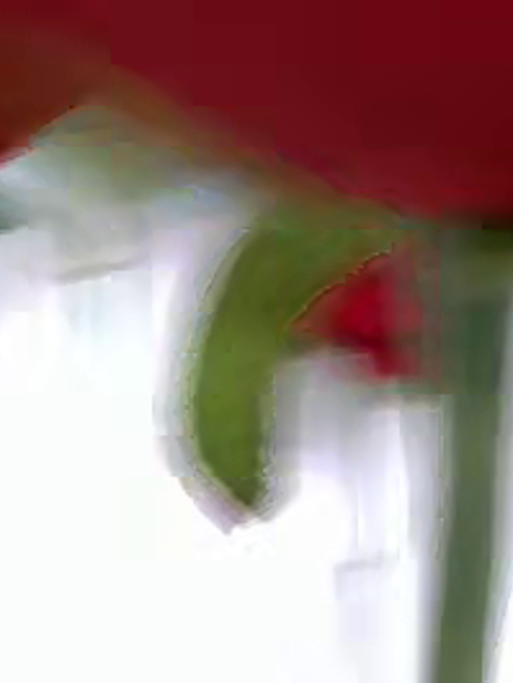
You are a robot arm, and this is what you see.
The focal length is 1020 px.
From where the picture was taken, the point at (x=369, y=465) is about 36.9 centimeters away.
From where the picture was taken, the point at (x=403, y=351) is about 30.8 centimeters away.
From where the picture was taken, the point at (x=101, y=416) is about 31.0 centimeters away.
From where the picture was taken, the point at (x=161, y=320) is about 32.1 centimeters away.
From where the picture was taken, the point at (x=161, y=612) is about 32.3 centimeters away.
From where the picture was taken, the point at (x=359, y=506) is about 36.6 centimeters away.
